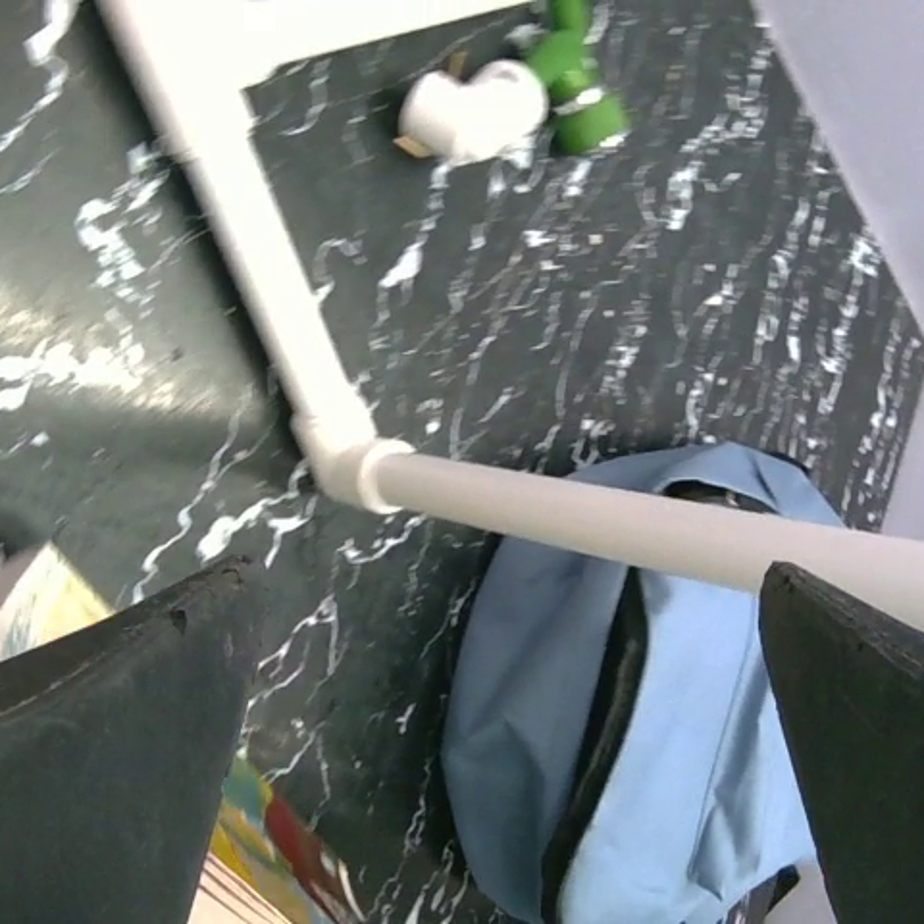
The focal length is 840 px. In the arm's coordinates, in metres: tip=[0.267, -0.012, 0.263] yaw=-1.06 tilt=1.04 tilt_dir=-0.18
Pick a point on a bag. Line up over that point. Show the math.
Bag: pixel (613, 751)
Where the gripper would land: (37, 449)
Offset right in the picture ≈ 0.211 m
Offset up in the picture ≈ -0.161 m
Picture right, in the arm's axes = (cos(yaw), sin(yaw)) = (cos(-1.06), sin(-1.06)) = (0.489, -0.872)
Picture up, in the arm's axes = (-sin(yaw), cos(yaw)) = (0.872, 0.489)
Move = offset right · picture right + offset up · picture up = 0.211 · (0.489, -0.872) + (-0.161) · (0.872, 0.489) = (-0.037, -0.263) m
Target = tip + move = (0.267, -0.012) + (-0.037, -0.263) = (0.230, -0.275) m
Distance to move = √((-0.037)² + (-0.263)²) = 0.266 m
Lined up before moving (within 0.02 m)? 0.266 ≥ 0.02, so no
